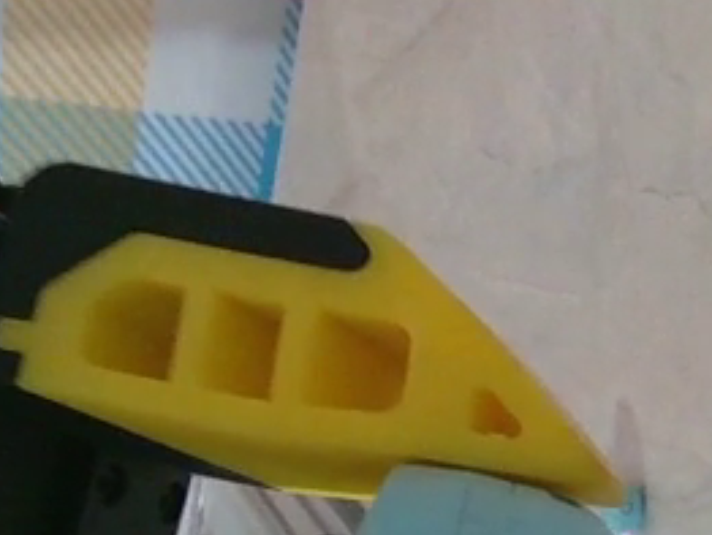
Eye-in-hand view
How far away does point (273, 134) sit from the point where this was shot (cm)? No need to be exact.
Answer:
76 cm.
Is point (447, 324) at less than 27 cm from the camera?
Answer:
Yes.
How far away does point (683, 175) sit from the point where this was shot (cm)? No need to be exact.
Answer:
37 cm.
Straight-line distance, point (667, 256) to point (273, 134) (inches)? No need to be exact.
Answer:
17 in.
